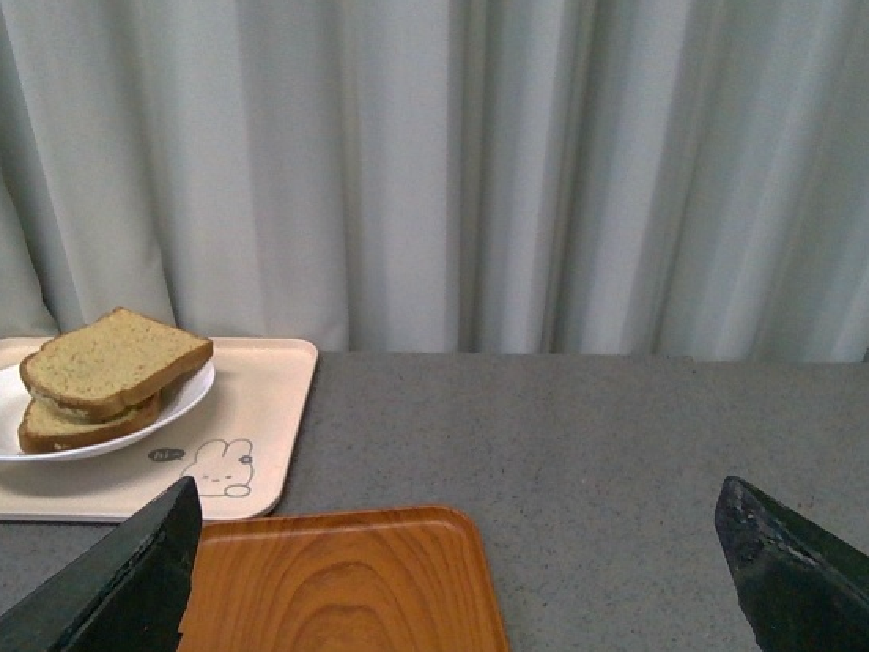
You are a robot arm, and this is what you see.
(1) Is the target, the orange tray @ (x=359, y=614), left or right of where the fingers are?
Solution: left
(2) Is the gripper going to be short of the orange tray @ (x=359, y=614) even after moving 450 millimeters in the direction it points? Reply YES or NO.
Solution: NO
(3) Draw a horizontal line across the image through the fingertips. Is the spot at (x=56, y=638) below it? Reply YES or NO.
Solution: YES
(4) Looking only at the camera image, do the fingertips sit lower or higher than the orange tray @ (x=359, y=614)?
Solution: higher
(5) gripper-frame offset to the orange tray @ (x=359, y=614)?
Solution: left by 31 millimeters; down by 282 millimeters; forward by 189 millimeters
